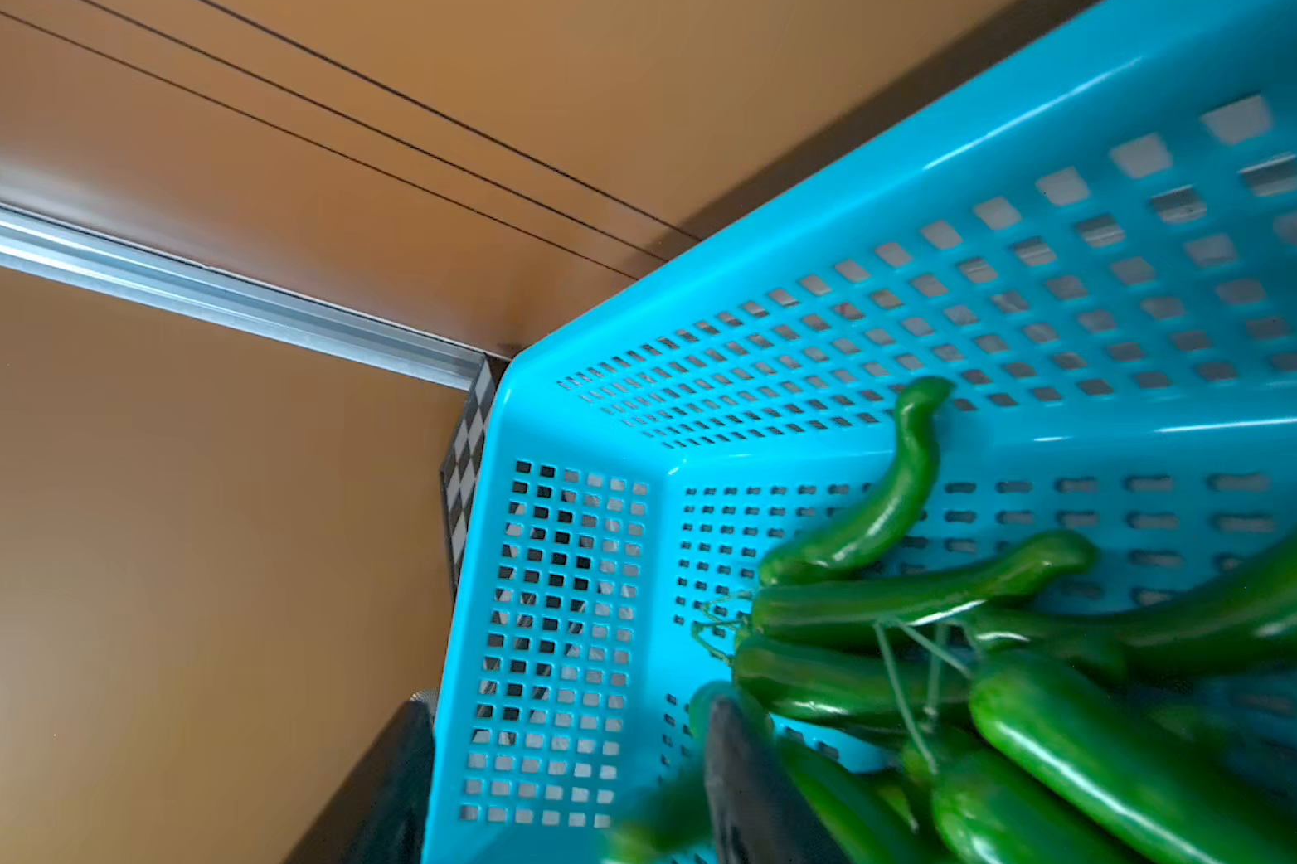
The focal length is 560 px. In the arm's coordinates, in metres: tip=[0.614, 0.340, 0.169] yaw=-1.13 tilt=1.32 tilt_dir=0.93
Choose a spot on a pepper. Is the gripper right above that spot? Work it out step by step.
Pepper: pixel (1193, 821)
Spot straight below the gripper: (929, 748)
Error right in the picture ≈ 0.041 m
Error up in the picture ≈ -0.012 m
Picture right, in the arm's axes = (cos(yaw), sin(yaw)) = (cos(-1.13), sin(-1.13)) = (0.427, -0.904)
Picture up, in the arm's axes = (-sin(yaw), cos(yaw)) = (0.904, 0.427)
Move = error right · picture right + error up · picture up = 0.041 · (0.427, -0.904) + (-0.012) · (0.904, 0.427) = (0.007, -0.042) m
Target = tip + move = (0.614, 0.340) + (0.007, -0.042) = (0.621, 0.298) m
Distance to move = √(0.007² + (-0.042)²) = 0.043 m
Lined up (within 0.02 m)? 0.043 ≥ 0.02, so no
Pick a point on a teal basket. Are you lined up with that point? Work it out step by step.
Teal basket: pixel (1100, 244)
Spot straight below the gripper: (929, 748)
Error right in the picture ≈ 0.075 m
Error up in the picture ≈ 0.080 m
Picture right, in the arm's axes = (cos(yaw), sin(yaw)) = (cos(-1.13), sin(-1.13)) = (0.427, -0.904)
Picture up, in the arm's axes = (-sin(yaw), cos(yaw)) = (0.904, 0.427)
Move = error right · picture right + error up · picture up = 0.075 · (0.427, -0.904) + 0.080 · (0.904, 0.427) = (0.104, -0.034) m
Target = tip + move = (0.614, 0.340) + (0.104, -0.034) = (0.718, 0.306) m
Distance to move = √(0.104² + (-0.034)²) = 0.109 m
Lined up (within 0.02 m)? 0.109 ≥ 0.02, so no
